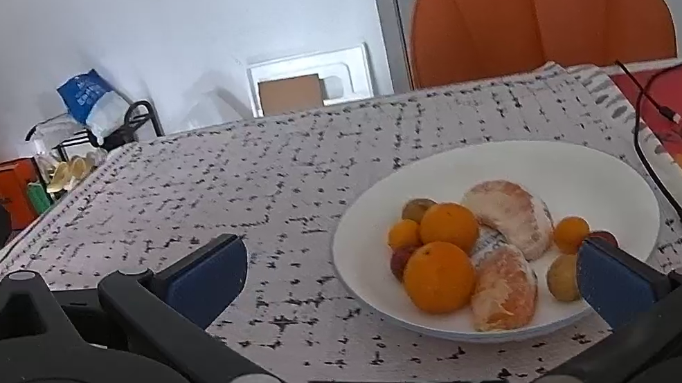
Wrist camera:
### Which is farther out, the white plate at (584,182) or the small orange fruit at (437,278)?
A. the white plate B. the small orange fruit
A.

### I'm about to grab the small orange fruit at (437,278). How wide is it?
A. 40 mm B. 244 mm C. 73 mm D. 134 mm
A.

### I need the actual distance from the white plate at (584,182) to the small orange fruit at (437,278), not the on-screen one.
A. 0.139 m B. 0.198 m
A.

